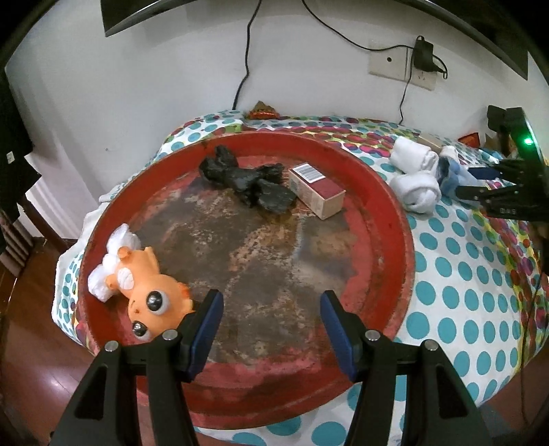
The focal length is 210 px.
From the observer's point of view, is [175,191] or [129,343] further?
[175,191]

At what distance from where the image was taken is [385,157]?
0.941 ft

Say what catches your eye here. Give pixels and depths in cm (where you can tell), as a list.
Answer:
- worn red round tray (395, 213): 16.2 cm
- small red-and-tan box (316, 190): 19.6 cm
- orange toy fish (151, 292): 12.0 cm
- blue sock (450, 172)

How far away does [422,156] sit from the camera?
0.217 m

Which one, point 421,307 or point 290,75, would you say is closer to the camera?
point 421,307

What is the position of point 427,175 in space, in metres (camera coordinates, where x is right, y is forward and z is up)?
(0.176, 0.182, 0.069)

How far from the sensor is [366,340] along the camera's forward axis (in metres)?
0.068

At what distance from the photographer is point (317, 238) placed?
0.196 metres

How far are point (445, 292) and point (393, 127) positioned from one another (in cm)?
38.4

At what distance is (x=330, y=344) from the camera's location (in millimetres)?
135

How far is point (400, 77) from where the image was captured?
286 mm

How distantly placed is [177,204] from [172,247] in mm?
68

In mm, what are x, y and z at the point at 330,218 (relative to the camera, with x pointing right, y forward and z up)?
(61, 211, 19)

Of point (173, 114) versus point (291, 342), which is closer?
point (291, 342)

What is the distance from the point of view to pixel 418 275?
0.161 metres

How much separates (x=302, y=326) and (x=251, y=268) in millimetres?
67

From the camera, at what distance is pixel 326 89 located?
35.3cm

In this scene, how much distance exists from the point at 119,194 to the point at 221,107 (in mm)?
312
